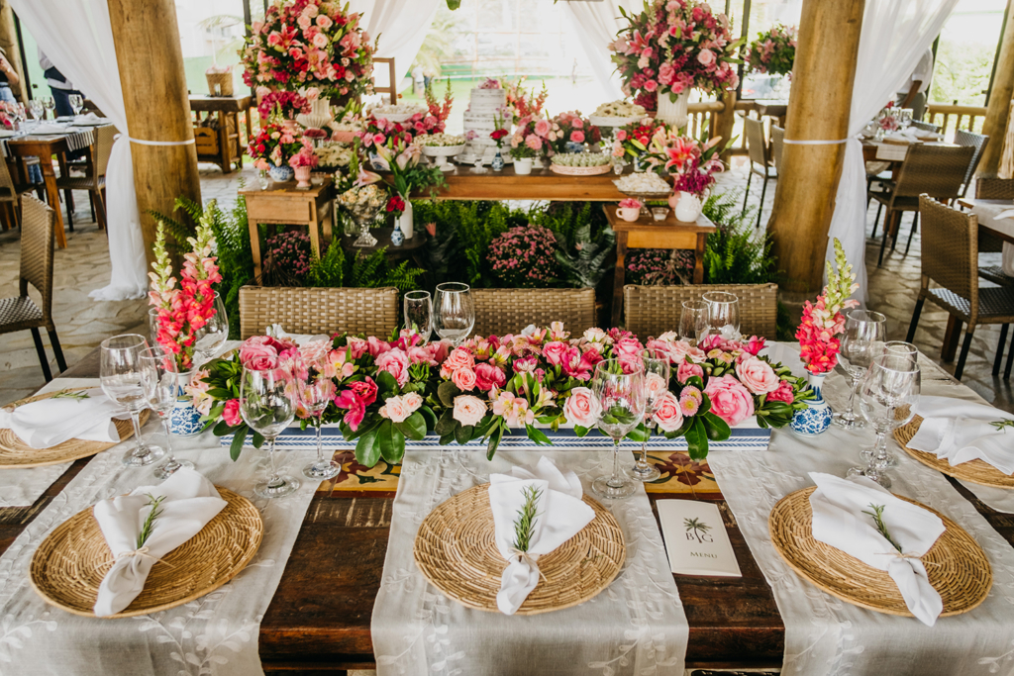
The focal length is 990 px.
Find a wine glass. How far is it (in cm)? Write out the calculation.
Position in the image: (618, 419)
Edges: (614, 499), (619, 360)
Apparent span = sqrt((619 - 614)^2 + (499 - 360)^2) = 139 px
Actual span: about 22.0 cm
Depth = focal length * actual span / apparent span = 990 * 22.0 / 139 = 156.7 cm
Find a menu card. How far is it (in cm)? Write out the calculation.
Position in the image: (697, 538)
Edges: (664, 500), (728, 577)
Apparent span = sqrt((728 - 664)^2 + (577 - 500)^2) = 100 px
Actual span: about 15.2 cm
Depth = focal length * actual span / apparent span = 990 * 15.2 / 100 = 150.5 cm
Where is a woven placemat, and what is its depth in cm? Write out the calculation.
Position in the image: (166, 580)
Edges: (31, 580), (259, 543)
Apparent span = sqrt((259 - 31)^2 + (580 - 543)^2) = 231 px
Actual span: about 33.5 cm
Depth = focal length * actual span / apparent span = 990 * 33.5 / 231 = 143.6 cm
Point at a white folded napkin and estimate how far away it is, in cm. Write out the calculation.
Position in the image: (545, 527)
Edges: (504, 613), (551, 460)
Apparent span = sqrt((551 - 504)^2 + (613 - 460)^2) = 160 px
Actual span: about 24.3 cm
Depth = focal length * actual span / apparent span = 990 * 24.3 / 160 = 150.4 cm
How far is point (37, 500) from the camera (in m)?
1.586
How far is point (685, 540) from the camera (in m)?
1.494
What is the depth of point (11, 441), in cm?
174.1
